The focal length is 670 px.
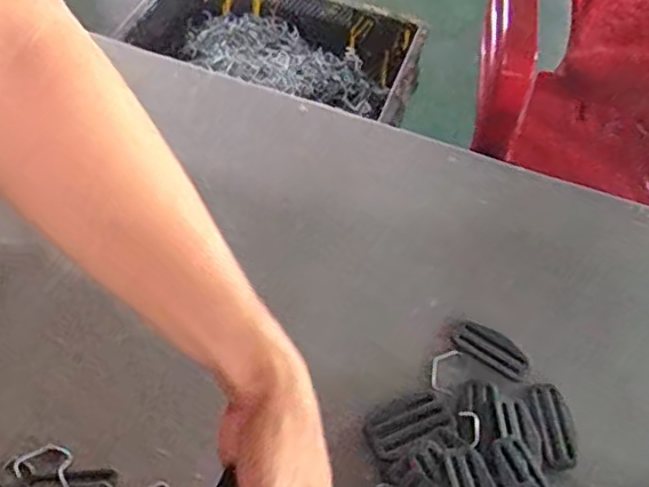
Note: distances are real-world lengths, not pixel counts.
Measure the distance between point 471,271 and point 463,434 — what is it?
14.2 cm

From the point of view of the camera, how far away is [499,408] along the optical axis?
1.556ft

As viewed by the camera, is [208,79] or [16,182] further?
[208,79]

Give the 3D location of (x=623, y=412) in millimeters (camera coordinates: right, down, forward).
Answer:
(219, 123, 489)

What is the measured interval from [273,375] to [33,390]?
0.229 meters

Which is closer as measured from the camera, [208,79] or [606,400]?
[606,400]

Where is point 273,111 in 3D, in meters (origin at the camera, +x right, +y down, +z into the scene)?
(-0.048, -0.125, 0.632)

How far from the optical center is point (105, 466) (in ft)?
1.424

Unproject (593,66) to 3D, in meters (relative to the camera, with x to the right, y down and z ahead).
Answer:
(0.416, -0.273, 1.033)

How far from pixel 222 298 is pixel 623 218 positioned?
1.320 ft

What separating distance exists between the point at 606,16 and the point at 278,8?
505 millimetres

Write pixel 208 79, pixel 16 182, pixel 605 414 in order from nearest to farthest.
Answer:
pixel 16 182, pixel 605 414, pixel 208 79

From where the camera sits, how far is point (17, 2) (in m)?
0.273

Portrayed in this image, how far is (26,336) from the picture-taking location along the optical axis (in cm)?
48.6

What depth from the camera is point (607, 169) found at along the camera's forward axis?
960 mm

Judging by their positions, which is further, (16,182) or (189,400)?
(189,400)

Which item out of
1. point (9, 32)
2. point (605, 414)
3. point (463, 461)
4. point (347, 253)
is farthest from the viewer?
point (347, 253)

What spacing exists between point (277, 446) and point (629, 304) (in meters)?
0.349

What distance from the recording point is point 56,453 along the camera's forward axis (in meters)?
0.437

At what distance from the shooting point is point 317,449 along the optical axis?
0.325 m

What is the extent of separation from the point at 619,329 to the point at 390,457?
0.218 m

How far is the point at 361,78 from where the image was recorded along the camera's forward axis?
2.630ft

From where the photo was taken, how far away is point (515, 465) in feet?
1.462
